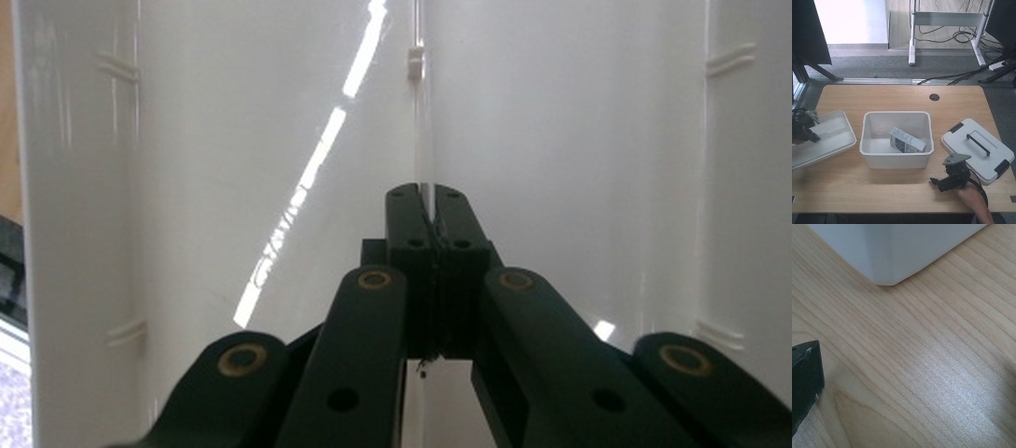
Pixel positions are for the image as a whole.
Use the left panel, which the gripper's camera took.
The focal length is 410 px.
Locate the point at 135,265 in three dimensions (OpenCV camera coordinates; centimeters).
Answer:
(-11.9, 1.9, 18.3)

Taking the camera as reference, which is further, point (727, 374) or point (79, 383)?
point (79, 383)

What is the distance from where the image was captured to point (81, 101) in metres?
0.160

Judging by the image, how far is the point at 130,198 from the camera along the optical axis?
18.1 centimetres

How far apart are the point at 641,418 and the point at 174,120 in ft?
0.664

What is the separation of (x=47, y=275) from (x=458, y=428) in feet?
0.573

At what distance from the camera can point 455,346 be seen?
92 millimetres

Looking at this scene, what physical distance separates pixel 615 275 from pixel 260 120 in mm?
175

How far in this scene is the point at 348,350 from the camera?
6.2cm

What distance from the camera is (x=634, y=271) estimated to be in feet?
0.592

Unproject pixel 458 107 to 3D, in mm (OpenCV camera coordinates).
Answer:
(27, -52, 178)

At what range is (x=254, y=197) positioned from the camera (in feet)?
0.612

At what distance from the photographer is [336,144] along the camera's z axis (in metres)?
0.183

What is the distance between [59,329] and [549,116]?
0.213 m

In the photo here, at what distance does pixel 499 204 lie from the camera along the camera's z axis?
0.180 m

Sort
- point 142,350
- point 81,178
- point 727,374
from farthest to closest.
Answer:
point 142,350 → point 81,178 → point 727,374
